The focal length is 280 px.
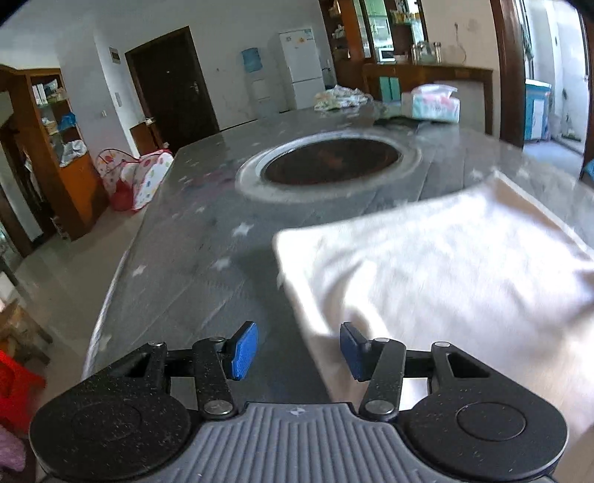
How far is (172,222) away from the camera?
37.4 cm

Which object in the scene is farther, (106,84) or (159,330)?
(106,84)

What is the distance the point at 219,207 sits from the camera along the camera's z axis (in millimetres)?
371

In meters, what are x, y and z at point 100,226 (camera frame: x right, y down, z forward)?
(-2.215, -0.380, 2.467)

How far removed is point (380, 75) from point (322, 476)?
224.0cm

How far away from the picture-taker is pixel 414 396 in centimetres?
12.7

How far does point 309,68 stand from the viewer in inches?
126.03

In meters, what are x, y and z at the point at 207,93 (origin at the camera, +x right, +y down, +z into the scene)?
(-1.400, -2.563, 3.483)

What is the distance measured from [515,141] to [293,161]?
2.225 m

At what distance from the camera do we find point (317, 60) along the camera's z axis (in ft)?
10.352

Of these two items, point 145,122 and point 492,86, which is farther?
point 145,122

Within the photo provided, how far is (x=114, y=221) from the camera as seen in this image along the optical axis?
7.963 feet

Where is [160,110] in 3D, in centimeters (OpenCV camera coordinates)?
(-215.8, -234.3, 342.6)

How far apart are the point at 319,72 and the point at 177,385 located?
418.1 centimetres

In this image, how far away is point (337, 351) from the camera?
0.510ft

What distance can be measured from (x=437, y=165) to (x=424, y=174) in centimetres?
4.1

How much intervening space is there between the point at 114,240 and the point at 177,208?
7.266 ft

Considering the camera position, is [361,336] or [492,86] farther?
[492,86]

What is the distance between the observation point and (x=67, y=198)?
214.4 cm

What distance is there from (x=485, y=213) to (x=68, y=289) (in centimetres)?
253.3

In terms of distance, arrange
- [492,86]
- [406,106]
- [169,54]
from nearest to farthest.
[406,106] < [492,86] < [169,54]

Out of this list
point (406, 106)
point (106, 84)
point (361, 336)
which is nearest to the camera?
point (361, 336)

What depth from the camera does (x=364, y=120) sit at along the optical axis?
59.4 cm
